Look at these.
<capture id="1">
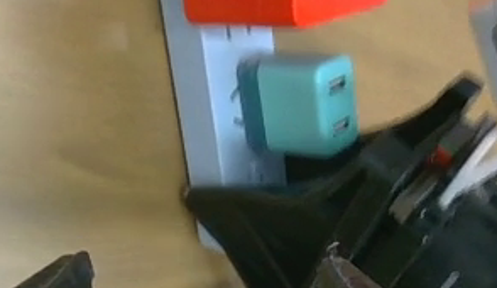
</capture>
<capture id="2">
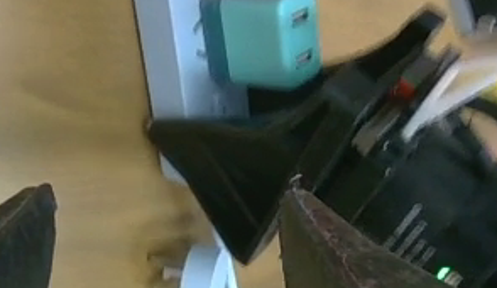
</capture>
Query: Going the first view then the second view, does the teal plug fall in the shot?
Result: No
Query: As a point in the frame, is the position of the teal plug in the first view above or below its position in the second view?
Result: Below
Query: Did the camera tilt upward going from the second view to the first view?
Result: Yes
